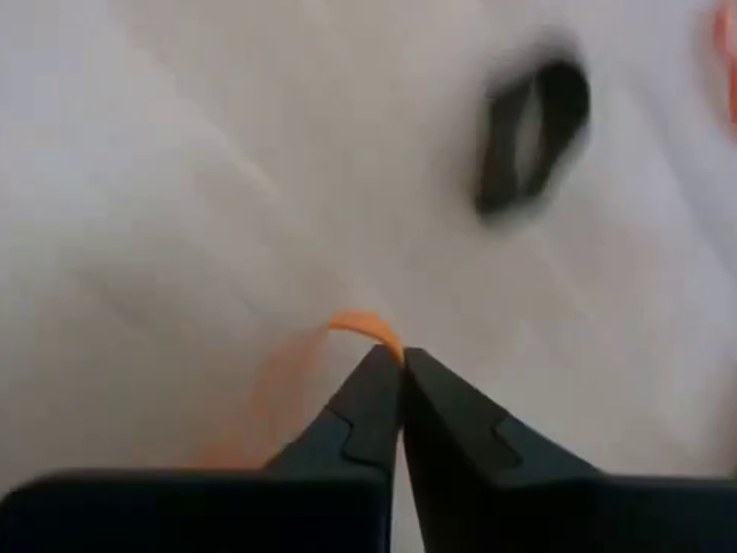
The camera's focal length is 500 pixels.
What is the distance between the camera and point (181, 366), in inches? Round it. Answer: Looks like 4 inches.
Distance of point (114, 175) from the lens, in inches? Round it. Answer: Estimated at 4 inches.
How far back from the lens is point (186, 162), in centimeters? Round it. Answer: Roughly 11 centimeters from the viewpoint.
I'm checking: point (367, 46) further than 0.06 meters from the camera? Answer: Yes
